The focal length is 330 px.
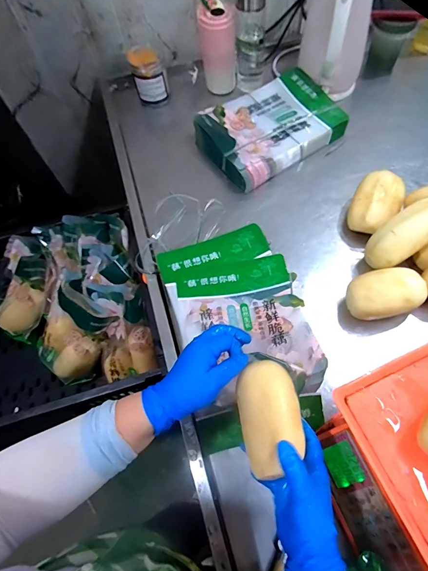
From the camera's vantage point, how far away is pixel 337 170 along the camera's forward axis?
2.504ft

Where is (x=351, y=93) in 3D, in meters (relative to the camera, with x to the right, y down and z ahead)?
(0.362, -0.491, 0.904)

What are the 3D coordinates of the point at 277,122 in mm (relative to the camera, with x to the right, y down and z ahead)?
(151, -363, 804)

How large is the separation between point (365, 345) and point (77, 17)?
3.250 ft

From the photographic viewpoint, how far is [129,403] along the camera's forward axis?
0.363 metres

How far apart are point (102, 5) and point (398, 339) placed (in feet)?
3.277

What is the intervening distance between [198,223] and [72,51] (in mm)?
594

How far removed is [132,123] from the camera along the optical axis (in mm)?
916

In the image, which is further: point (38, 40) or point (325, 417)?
point (38, 40)

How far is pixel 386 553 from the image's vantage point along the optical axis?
36.0 cm

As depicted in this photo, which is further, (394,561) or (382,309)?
(382,309)

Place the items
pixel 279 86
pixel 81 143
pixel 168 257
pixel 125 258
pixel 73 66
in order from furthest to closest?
pixel 81 143 > pixel 73 66 > pixel 279 86 > pixel 125 258 > pixel 168 257

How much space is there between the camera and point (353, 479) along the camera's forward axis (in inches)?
15.92

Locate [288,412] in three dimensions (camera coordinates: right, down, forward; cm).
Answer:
(8.6, 14.7, 36.1)

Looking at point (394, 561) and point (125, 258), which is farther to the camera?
point (125, 258)

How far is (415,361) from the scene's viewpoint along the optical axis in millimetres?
419

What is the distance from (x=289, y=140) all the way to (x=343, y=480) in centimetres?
69.2

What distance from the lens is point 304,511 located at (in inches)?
11.80

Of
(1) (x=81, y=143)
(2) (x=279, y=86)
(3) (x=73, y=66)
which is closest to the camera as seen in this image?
(2) (x=279, y=86)

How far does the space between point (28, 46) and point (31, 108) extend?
14.9 centimetres

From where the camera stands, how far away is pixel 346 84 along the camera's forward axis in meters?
0.875

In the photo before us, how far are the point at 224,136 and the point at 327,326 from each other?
0.478 meters

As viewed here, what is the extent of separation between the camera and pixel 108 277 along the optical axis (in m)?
0.691
